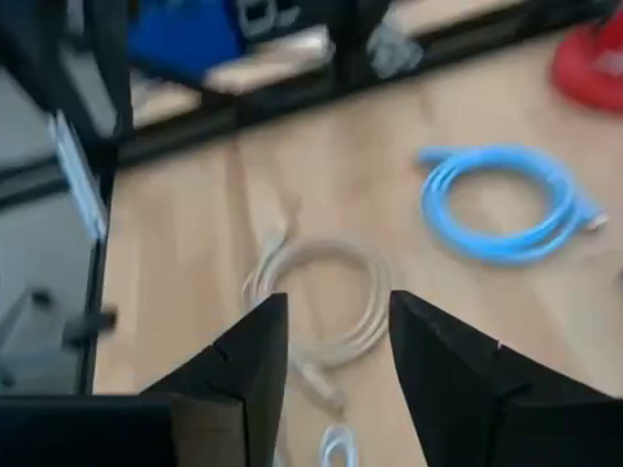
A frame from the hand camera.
(1) I need to line up with the light blue coil seen at x=523, y=247. How far sideways? I need it in inches.
Solution: Right by 7.5 in.
(2) In the direction the fingers point, how far is the light blue coil seen at x=523, y=247 ahead of the jaws? I need it in inches.
Solution: 9.7 in.
